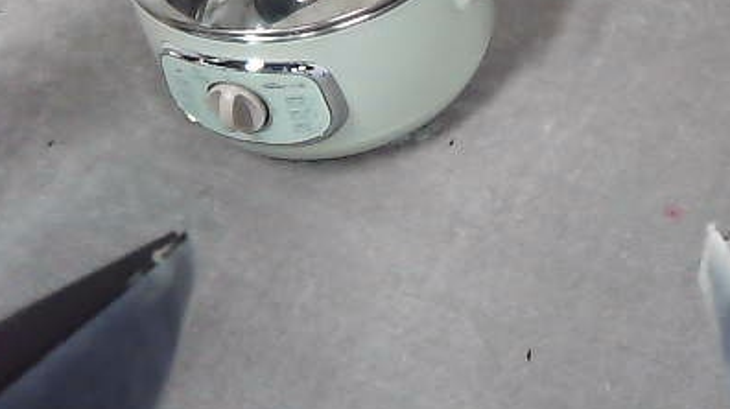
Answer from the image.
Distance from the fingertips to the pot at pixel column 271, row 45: 367 mm.
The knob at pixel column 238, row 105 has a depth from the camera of 501 mm.
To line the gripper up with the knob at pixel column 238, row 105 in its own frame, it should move 135 mm to the left and 116 mm down.
